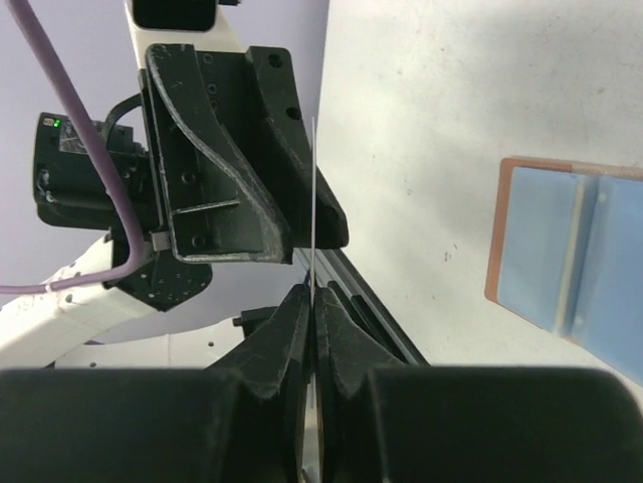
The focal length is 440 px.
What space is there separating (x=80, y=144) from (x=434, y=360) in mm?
336

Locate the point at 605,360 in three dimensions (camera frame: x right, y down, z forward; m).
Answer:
(0.155, 0.065, 0.236)

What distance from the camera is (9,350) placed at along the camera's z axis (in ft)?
1.18

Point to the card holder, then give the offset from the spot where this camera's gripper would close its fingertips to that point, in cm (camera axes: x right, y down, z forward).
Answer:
(621, 273), offset (15.7, -0.2, 7.2)

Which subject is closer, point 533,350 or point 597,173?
point 597,173

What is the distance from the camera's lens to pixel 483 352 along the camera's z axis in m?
0.34

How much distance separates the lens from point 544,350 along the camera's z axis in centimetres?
28.5

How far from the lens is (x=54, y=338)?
36.3cm

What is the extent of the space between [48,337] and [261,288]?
49.3cm

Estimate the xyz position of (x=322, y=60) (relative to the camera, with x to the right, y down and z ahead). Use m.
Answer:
(0.001, -0.280, 0.676)

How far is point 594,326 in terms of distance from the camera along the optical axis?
0.24 metres

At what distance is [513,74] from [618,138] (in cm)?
9.3

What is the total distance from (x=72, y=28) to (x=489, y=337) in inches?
24.30

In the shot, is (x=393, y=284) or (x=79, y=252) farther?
(x=79, y=252)

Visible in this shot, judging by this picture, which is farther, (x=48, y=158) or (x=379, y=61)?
(x=379, y=61)

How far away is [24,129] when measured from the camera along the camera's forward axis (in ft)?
1.94

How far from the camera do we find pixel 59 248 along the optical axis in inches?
26.32

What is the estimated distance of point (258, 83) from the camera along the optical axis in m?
0.21
